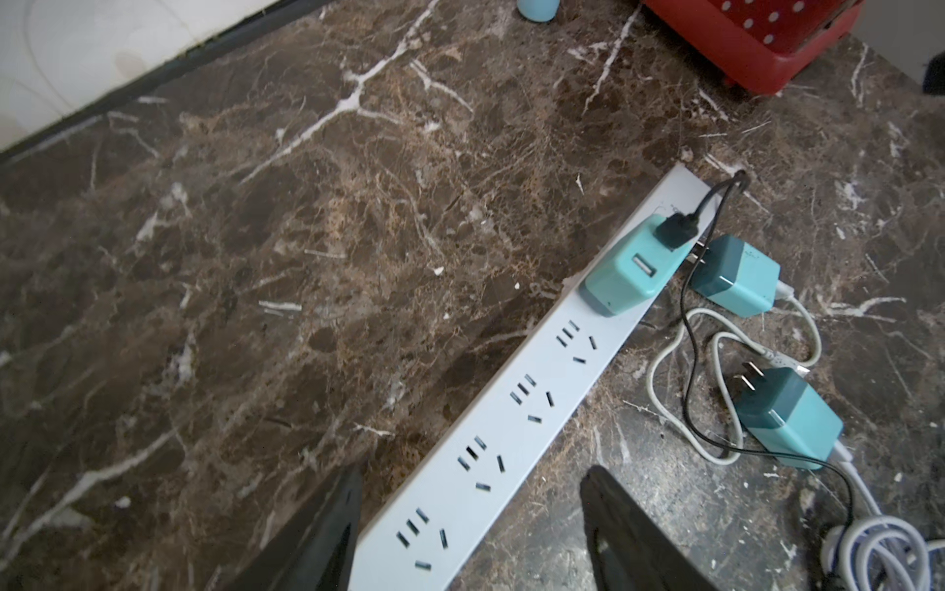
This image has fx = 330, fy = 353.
where's the white power strip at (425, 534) from the tool tip, lateral vertical and depth
I need it in metres. 0.021 m left, 0.080 m down, 0.031 m forward.
In this wrist-cam shot, is the teal charger at (782, 411) on the left or the right side of the fingers? Right.
Report the distance the teal charger at (782, 411) lies ahead of the fingertips along the gripper's heading. I need it in metres. 0.090 m.
